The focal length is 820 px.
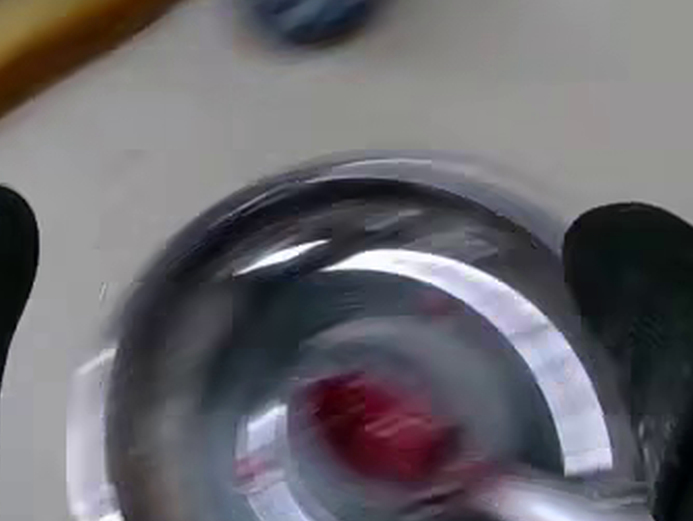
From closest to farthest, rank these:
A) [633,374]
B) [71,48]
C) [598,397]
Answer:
[633,374], [598,397], [71,48]

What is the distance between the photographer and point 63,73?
0.298 metres

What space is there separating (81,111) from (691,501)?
254mm

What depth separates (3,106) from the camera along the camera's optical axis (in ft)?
0.958

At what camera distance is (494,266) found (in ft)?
0.763

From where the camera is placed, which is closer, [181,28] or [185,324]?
[185,324]

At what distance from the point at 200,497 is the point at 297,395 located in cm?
3.8

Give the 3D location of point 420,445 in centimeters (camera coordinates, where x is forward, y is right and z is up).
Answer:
(21.9, 1.8, -4.7)

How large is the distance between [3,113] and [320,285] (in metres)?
0.147

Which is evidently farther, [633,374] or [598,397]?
[598,397]

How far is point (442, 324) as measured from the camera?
235 millimetres

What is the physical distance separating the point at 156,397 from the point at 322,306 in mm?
54

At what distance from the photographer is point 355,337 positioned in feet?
0.778

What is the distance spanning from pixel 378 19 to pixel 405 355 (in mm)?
125

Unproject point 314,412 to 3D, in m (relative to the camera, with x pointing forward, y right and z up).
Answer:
(0.229, -0.010, -0.041)

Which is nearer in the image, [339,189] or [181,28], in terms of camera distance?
[339,189]

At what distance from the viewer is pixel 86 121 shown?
0.288 m

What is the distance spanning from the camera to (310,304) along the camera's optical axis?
0.793 feet

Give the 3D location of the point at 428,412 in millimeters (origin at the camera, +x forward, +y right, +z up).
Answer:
(223, 20, -39)

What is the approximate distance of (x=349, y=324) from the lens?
0.239m

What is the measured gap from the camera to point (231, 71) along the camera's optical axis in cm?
28.8

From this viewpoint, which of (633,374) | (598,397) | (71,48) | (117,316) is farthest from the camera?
(71,48)

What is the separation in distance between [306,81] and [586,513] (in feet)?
0.534
